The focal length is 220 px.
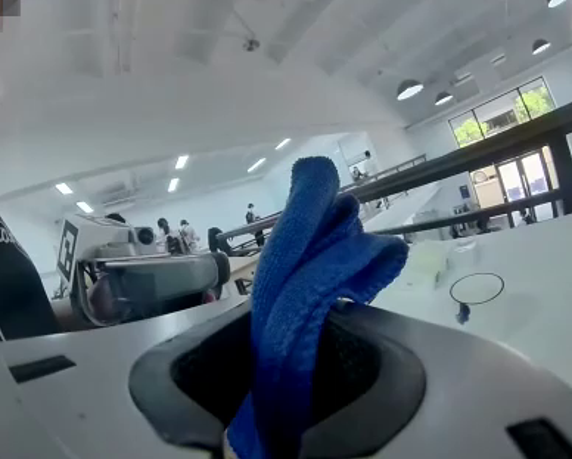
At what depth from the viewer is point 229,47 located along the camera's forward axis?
271.8 cm

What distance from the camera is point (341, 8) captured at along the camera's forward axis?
2515 millimetres

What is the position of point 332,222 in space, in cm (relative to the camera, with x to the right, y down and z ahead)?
(2.1, -0.3, 9.9)

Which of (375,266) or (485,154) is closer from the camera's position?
(375,266)

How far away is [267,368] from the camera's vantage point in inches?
3.64

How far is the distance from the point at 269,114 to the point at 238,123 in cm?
63.2

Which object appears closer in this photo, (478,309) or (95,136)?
(478,309)

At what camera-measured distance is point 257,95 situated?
3429 millimetres

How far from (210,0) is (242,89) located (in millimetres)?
1538

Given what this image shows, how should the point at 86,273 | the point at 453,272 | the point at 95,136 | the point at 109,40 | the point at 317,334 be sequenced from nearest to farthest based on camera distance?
the point at 317,334, the point at 86,273, the point at 453,272, the point at 109,40, the point at 95,136

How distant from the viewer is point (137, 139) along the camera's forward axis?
2671mm

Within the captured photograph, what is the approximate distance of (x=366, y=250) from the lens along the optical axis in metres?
0.10

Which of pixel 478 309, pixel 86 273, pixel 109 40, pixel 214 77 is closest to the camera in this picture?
pixel 86 273

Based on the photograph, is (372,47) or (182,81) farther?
(372,47)

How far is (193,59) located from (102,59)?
4.470ft

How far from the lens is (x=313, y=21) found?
2658 mm

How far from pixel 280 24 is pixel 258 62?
2.592 feet

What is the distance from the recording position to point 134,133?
2619 mm

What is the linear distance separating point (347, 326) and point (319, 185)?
0.06 m

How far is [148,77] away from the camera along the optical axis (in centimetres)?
243.4

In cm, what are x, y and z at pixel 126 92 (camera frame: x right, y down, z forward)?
(-226.7, -183.9, 234.8)

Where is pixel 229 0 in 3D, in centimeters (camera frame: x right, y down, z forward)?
(-72.2, -282.1, 187.8)

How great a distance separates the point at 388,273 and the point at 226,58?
409.7cm
